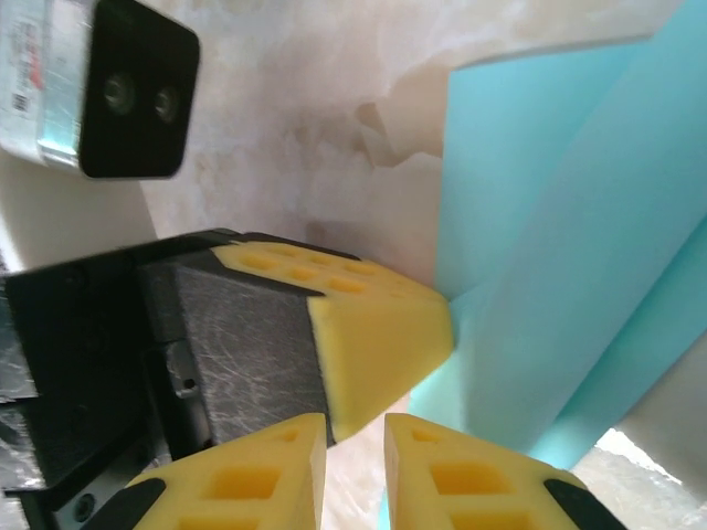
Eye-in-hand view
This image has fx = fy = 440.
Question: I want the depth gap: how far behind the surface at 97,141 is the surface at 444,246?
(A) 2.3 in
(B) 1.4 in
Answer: B

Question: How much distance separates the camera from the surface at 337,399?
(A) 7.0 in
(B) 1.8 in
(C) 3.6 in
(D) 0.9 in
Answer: C

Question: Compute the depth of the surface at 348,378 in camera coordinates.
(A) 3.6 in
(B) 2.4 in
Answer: A

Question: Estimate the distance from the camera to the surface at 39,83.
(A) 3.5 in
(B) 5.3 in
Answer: A

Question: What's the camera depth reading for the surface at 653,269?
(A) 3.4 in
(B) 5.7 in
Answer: A

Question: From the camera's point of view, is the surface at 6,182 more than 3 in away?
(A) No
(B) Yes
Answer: B

